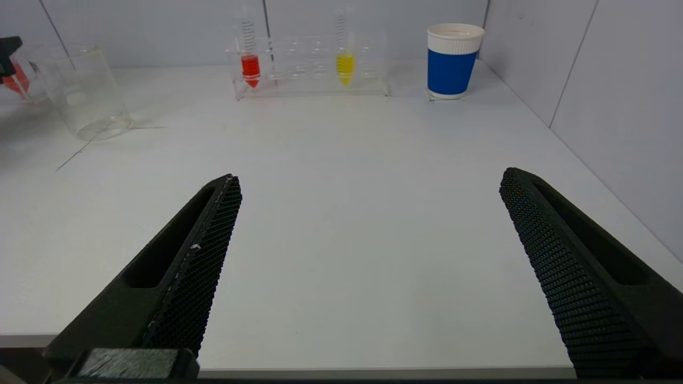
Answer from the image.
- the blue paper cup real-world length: 11 centimeters.
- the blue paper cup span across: 6 centimeters.
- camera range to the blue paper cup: 46 centimeters.
